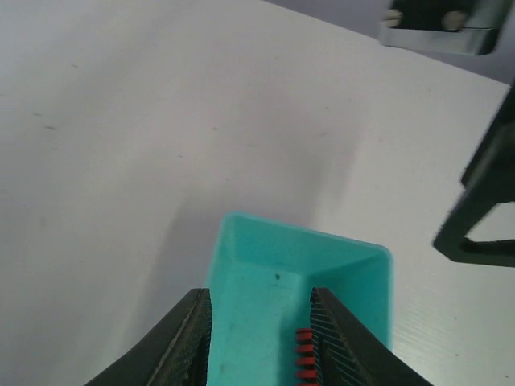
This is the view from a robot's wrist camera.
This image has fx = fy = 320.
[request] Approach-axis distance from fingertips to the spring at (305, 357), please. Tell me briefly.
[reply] 8.0 cm from the fingertips.
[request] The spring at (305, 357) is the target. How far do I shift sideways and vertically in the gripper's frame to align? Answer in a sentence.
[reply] The gripper should go 3.4 cm right and 12.6 cm down.
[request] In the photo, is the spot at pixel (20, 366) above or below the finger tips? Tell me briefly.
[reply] The spot at pixel (20, 366) appears below the finger tips in the photo.
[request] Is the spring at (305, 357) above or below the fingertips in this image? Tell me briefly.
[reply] The spring at (305, 357) appears below the fingertips in the image.
